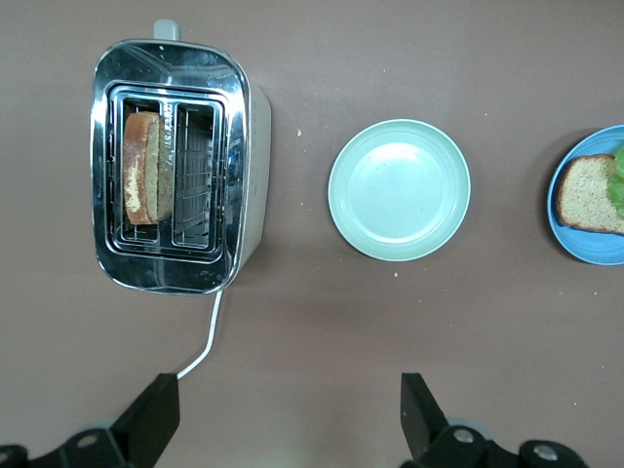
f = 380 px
1. Sliding the toaster bread at pixel (148, 175) away from the slice at pixel (583, 207)? Push it left or right, as the camera sees it?
[A] left [B] right
[A]
2. Suppose the frame were flipped horizontally; would the toaster bread at pixel (148, 175) then be rightward of the slice at pixel (583, 207)?
[A] no [B] yes
[B]
3. Which of the toaster bread at pixel (148, 175) or the slice at pixel (583, 207) could the wrist camera touch with a longer straight move?
[A] the toaster bread [B] the slice
[B]
4. Suppose the robot's fingers can barely span the toaster bread at pixel (148, 175). Would they span the plate at pixel (400, 179)?
[A] yes [B] no
[B]
